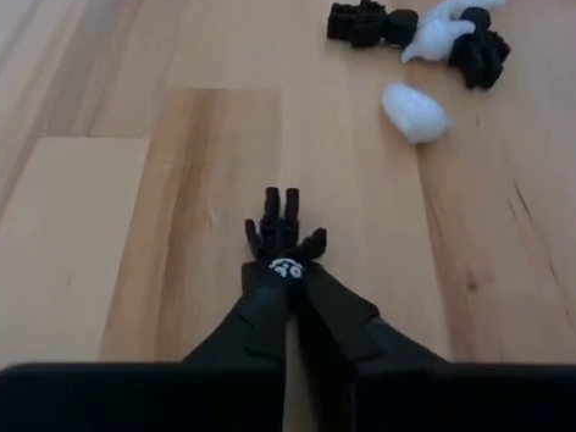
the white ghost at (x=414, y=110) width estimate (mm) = 14
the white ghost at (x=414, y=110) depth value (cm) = 13
